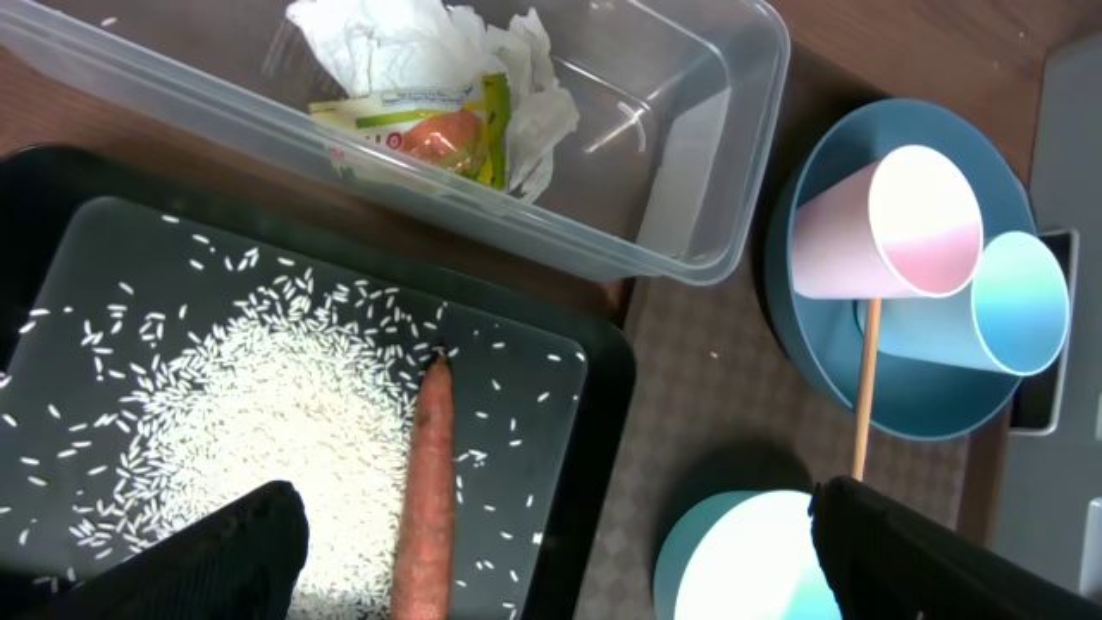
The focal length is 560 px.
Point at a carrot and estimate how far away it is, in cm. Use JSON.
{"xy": [422, 567], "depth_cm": 25.0}
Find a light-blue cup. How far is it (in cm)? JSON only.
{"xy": [939, 333], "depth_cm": 30.8}
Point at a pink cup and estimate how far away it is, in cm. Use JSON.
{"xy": [916, 209], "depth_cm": 29.6}
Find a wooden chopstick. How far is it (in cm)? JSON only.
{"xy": [866, 384], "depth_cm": 29.1}
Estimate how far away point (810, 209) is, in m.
0.321
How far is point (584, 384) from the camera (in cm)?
30.3
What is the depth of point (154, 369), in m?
0.244
